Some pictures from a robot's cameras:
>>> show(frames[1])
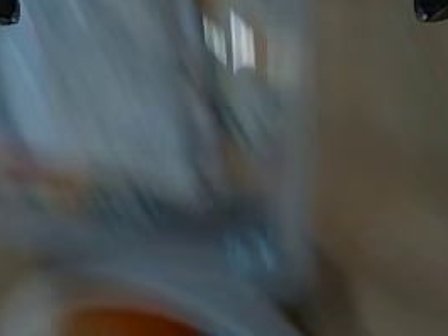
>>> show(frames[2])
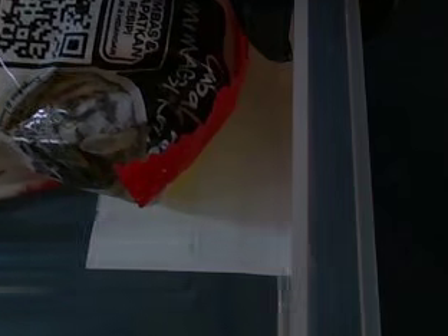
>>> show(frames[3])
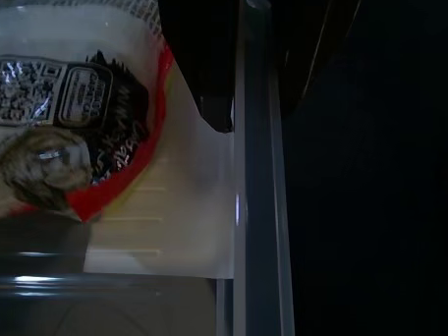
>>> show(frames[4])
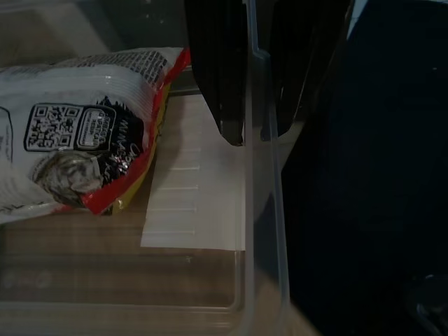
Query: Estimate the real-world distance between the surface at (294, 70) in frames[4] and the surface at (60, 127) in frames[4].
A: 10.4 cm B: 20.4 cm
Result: A
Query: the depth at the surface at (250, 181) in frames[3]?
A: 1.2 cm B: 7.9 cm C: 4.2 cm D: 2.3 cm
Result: B
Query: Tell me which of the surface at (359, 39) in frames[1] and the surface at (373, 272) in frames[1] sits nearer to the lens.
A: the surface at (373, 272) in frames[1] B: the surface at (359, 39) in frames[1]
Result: B
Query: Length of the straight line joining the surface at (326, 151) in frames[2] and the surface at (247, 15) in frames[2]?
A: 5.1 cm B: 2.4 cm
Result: B
